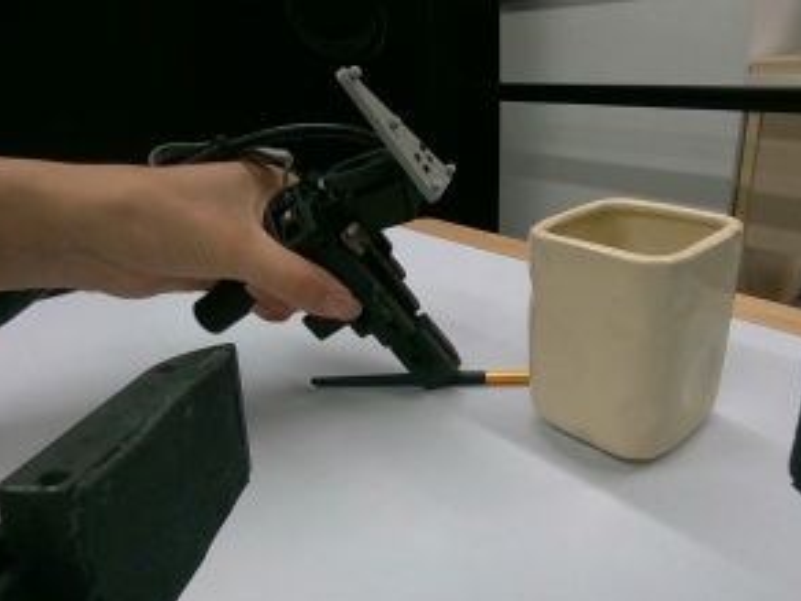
distant one of the cup, the brush = The brush.
the cup span across = 9.5 centimetres.
